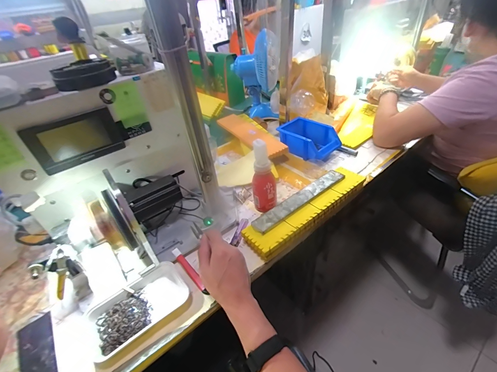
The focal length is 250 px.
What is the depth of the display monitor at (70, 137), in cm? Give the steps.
Opposite edges: (31, 153), (115, 122)
Physical span across the line of sight ≈ 16.4 cm
Span in the image = √((115 - 31)² + (153 - 122)²) = 90 px
Distance from the camera = focal length · physical span / span in the image = 250 · 16.4 / 90 = 45.6 cm
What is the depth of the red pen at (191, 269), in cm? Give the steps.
Opposite edges: (173, 249), (209, 294)
Physical span across the line of sight ≈ 11.9 cm
Span in the image = √((209 - 173)² + (294 - 249)²) = 58 px
Distance from the camera = focal length · physical span / span in the image = 250 · 11.9 / 58 = 51.3 cm
